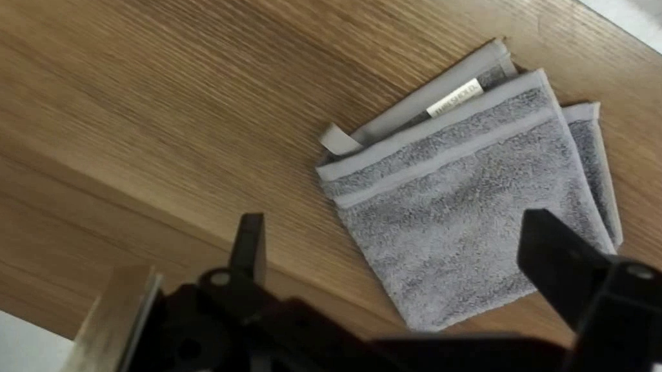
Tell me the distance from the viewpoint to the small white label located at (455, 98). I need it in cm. The small white label located at (455, 98) sits about 34.2 centimeters away.
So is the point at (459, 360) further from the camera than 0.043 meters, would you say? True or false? true
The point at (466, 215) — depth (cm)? I'd estimate 38.0 centimeters.
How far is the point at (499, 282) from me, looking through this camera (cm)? It's 40.9 centimeters away.
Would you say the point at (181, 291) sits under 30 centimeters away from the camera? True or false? true
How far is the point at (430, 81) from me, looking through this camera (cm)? 34.4 centimeters from the camera.
